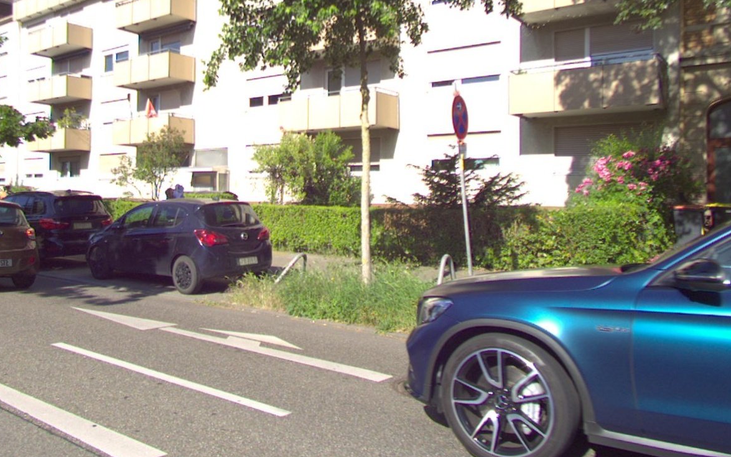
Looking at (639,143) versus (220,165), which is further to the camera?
(220,165)

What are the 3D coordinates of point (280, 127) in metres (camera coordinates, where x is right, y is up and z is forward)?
(-3.08, 3.57, 22.14)

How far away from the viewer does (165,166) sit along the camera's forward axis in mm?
19163

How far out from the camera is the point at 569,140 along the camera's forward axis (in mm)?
18725

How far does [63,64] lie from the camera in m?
32.7

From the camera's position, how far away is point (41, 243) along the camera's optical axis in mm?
9236

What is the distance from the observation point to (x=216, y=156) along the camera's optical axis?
26260 millimetres

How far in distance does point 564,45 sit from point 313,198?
8622 mm

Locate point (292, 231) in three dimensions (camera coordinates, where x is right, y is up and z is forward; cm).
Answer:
(-175, -8, 1461)

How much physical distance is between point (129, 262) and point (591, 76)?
12392 mm

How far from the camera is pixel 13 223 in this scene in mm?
8808

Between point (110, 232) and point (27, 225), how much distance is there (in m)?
1.89

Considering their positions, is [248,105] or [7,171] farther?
[7,171]

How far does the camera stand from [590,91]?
16719mm

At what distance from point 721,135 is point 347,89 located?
11.2m

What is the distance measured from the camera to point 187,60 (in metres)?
26.2

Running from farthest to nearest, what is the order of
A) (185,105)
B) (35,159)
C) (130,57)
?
(35,159) > (130,57) > (185,105)

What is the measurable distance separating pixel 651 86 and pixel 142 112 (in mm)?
21930

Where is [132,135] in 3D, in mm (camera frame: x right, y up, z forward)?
(-10563, 4062, 26780)

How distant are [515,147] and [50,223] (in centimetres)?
1340

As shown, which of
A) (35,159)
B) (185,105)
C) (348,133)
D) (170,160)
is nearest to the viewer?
(170,160)

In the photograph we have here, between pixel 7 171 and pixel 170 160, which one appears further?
pixel 7 171

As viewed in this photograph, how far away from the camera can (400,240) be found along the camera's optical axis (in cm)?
1311
